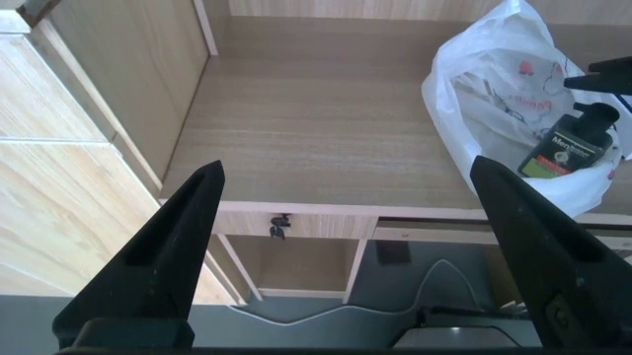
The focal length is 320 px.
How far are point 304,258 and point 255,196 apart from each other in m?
0.605

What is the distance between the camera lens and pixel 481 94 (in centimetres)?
57.1

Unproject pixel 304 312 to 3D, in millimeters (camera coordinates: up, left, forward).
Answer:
(-406, 29, 1058)

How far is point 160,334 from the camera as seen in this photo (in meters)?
0.066

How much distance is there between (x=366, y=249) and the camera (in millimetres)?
1171

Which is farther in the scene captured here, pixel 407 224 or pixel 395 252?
pixel 395 252

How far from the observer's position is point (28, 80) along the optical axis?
0.299 m

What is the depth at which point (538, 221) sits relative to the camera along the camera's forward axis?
9.3 cm

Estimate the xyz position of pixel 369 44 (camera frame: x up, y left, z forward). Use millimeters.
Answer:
(284, -113, 664)

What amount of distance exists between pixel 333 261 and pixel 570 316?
3.164 ft

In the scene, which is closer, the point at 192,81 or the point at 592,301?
the point at 592,301

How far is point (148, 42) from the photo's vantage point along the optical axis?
16.73 inches

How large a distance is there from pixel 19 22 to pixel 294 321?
0.977 meters

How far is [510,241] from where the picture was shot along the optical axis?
10.4 cm

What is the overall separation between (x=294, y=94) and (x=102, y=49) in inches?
11.92

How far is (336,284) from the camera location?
986 mm

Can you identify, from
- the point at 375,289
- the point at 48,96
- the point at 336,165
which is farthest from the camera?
the point at 375,289

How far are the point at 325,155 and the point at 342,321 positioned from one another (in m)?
0.726

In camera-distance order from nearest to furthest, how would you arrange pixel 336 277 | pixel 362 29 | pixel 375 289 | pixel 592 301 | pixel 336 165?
pixel 592 301, pixel 336 165, pixel 362 29, pixel 336 277, pixel 375 289

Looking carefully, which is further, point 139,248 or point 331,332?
point 331,332

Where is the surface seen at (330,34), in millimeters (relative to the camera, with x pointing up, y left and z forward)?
(315, -34, 684)

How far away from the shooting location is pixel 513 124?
0.531 meters

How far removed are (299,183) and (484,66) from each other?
0.392 m
